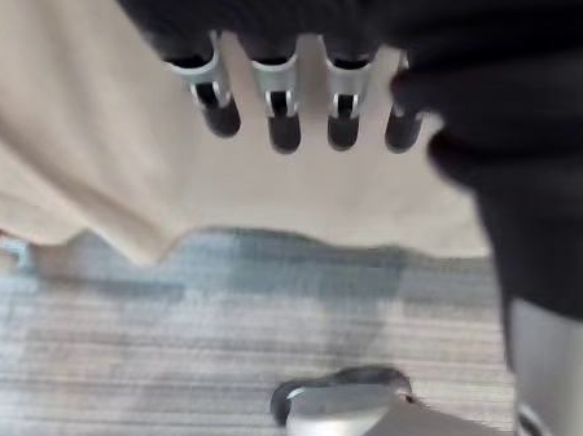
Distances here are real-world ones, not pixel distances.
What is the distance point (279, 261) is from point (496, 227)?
1.459 feet

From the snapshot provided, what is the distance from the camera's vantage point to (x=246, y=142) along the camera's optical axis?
0.204 metres

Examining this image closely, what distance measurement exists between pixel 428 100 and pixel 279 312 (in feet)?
1.490

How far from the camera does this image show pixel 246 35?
89 millimetres

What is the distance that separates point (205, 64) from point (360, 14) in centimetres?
7.5

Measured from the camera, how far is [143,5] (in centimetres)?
8.3

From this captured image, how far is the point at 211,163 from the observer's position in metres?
0.218

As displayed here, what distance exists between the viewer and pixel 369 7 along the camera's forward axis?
5.9cm

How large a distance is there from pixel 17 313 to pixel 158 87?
430 mm

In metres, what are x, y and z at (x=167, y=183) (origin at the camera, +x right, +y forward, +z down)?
(-0.070, 0.231, -0.020)

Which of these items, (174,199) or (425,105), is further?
(174,199)

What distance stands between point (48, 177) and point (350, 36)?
20.5cm

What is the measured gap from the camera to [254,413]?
476 millimetres

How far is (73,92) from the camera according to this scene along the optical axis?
16.8cm

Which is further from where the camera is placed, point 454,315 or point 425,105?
point 454,315

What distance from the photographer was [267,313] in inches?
19.30

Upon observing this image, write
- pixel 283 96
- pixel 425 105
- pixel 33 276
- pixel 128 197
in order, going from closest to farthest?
1. pixel 425 105
2. pixel 283 96
3. pixel 128 197
4. pixel 33 276

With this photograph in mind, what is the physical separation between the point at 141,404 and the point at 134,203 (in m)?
0.325

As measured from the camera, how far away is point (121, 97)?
0.573ft

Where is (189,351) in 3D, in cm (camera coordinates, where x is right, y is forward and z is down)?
(-11.8, 48.3, 15.6)

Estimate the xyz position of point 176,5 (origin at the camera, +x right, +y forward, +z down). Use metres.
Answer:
(-0.024, 0.082, -0.044)

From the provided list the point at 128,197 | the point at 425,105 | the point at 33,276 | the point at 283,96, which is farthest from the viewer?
the point at 33,276

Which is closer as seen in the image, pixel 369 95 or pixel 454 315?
pixel 369 95
